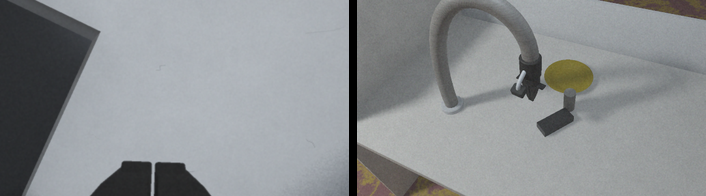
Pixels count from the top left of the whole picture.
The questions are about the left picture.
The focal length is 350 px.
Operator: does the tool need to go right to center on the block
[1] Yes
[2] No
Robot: [2]
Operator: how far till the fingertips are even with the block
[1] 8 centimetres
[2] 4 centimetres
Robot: [1]
